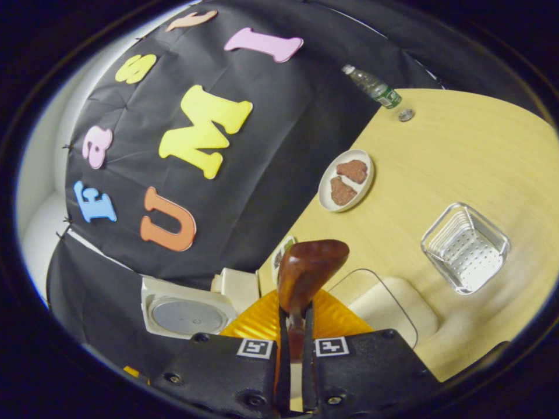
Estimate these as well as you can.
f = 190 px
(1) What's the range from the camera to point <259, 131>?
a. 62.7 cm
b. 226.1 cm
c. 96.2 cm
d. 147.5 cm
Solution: a
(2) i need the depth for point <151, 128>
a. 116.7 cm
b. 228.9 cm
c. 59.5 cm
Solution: c
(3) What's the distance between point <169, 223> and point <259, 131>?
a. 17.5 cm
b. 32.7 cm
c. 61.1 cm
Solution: c
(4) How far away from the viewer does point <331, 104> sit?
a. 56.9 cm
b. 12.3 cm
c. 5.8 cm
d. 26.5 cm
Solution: a
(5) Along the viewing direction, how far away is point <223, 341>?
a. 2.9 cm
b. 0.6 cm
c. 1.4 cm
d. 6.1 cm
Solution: d
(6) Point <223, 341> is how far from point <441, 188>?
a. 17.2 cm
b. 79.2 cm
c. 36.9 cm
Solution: c
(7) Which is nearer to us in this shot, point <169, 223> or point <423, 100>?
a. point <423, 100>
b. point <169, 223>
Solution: a
